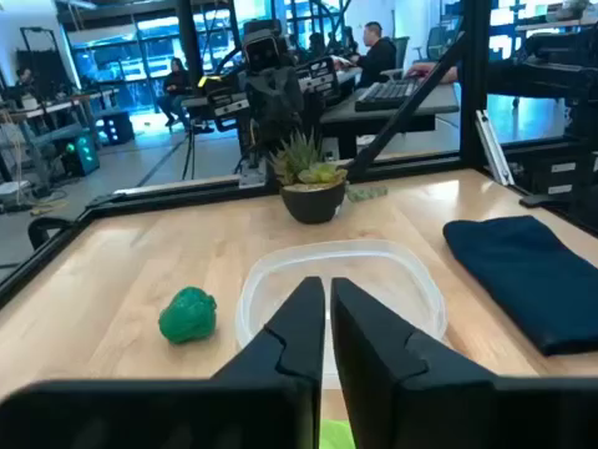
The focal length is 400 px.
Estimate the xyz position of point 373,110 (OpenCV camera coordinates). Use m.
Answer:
(0.194, -0.299, 1.066)

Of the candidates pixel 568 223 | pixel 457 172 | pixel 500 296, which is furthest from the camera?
pixel 457 172

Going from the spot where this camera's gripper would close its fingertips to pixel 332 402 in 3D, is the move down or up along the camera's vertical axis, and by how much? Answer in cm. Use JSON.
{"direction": "down", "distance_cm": 11.2}

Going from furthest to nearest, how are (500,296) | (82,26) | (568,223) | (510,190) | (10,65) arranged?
(82,26), (10,65), (510,190), (568,223), (500,296)

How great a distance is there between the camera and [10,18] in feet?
13.050

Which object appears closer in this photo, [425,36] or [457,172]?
[457,172]

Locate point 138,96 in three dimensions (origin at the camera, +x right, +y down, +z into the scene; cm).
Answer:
(-184.7, -147.0, 460.7)

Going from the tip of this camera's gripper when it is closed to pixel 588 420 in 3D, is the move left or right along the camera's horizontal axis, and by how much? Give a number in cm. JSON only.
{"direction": "right", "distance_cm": 1.8}

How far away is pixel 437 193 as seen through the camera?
0.663 meters

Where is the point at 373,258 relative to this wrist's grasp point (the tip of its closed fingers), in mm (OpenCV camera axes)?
(66, 15, 300)

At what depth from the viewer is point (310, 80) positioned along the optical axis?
583 millimetres

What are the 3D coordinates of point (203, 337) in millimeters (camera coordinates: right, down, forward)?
(-93, 110, 389)

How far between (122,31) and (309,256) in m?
4.951

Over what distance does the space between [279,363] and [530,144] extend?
2.888 ft

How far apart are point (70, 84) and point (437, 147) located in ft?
15.493

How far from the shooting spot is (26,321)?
45.3cm

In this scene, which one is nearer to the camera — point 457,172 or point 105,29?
point 457,172

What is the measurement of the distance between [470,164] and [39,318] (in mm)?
727

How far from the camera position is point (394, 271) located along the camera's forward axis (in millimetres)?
403

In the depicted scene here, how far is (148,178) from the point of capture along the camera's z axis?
12.503ft

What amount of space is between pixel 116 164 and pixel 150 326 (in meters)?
4.697

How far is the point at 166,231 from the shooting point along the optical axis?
0.659 m

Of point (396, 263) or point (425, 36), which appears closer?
point (396, 263)

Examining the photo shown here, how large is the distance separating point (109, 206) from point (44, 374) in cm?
45.6

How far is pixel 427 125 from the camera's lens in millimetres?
1061

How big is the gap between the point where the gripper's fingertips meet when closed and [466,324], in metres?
0.299

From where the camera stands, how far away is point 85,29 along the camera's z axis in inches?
172.54
